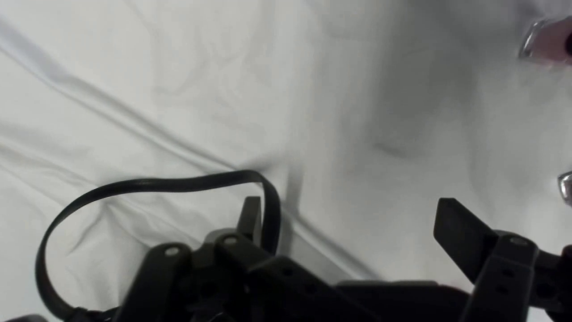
<question>How far is the pink bottle at (x=547, y=43) from me, looking through this camera?</question>
<answer>I'd say 22.0 cm.</answer>
<question>Is the separation between the looped bag handle at (x=147, y=184) and the camera under 13 cm? (yes/no)</question>
<answer>No.</answer>
<question>Find the depth of point (x=379, y=141).</question>
<answer>28.7 cm, roughly.</answer>
<question>distance the looped bag handle at (x=147, y=184) and the pink bottle at (x=547, y=43)</question>
<answer>Around 35.2 cm, point to point.</answer>
<question>Report the depth value at point (x=245, y=124).</question>
<answer>Roughly 30.6 cm from the viewpoint.</answer>
